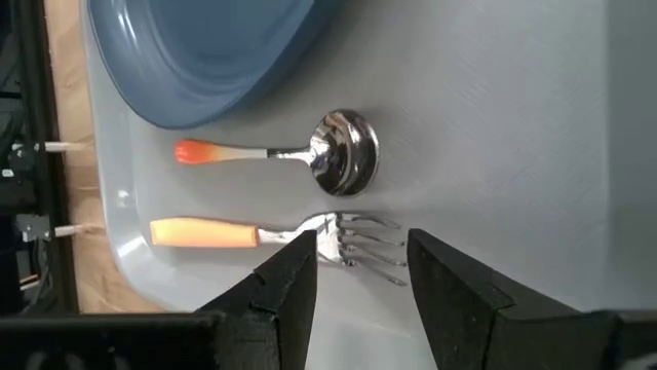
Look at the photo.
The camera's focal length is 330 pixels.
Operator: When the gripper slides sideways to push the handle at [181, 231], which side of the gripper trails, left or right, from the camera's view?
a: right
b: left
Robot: a
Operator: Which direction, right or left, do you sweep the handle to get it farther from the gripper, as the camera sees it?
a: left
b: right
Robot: a
